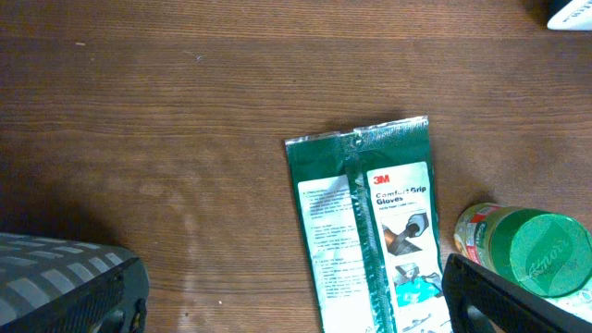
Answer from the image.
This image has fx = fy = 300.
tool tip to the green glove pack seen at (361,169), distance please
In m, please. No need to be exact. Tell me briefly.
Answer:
0.22 m away.
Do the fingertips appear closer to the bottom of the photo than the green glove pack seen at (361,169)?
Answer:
Yes.
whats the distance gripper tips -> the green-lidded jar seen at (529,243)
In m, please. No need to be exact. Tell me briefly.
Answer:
The gap is 0.22 m.
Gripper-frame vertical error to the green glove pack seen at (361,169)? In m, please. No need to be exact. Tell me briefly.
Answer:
It's 0.06 m down.
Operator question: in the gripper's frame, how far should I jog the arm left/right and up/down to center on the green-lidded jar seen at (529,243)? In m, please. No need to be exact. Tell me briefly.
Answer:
It's 0.18 m right and 0.08 m down.
